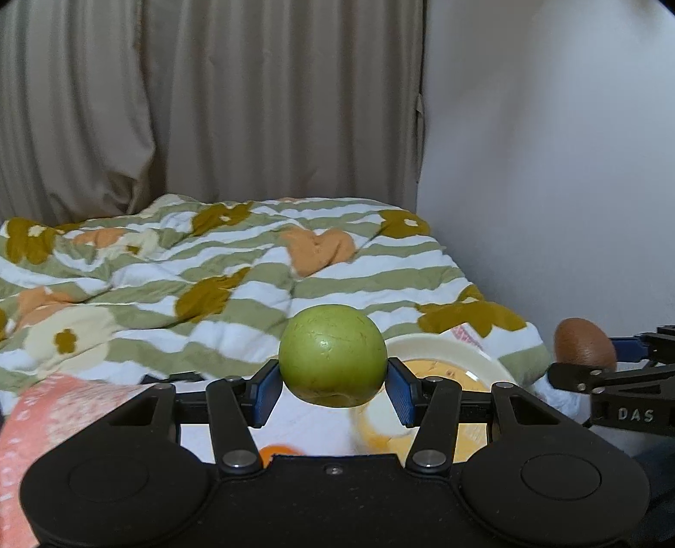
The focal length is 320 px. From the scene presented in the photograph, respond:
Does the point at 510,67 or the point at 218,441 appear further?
the point at 510,67

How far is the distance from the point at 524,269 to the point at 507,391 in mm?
874

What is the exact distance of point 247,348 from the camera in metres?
0.59

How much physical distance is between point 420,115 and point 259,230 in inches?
31.12

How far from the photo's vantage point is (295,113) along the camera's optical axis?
118.5 centimetres

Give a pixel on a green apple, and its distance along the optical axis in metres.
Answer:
[333,353], 0.123 metres

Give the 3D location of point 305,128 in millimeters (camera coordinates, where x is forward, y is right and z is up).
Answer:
(1233, -130, 604)

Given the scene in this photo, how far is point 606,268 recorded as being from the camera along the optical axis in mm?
538

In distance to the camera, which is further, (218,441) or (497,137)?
(497,137)

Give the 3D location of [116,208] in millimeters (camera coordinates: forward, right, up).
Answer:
(1111, -933, 295)

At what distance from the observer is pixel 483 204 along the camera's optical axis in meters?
0.96

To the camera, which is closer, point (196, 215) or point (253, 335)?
point (253, 335)

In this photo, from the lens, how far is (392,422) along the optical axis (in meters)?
0.30

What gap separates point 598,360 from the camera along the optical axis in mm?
153

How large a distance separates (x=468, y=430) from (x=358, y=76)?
4.286 feet

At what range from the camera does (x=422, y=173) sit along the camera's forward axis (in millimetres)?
1296

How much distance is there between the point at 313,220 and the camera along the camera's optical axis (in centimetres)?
109.8

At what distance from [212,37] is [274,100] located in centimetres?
38.0
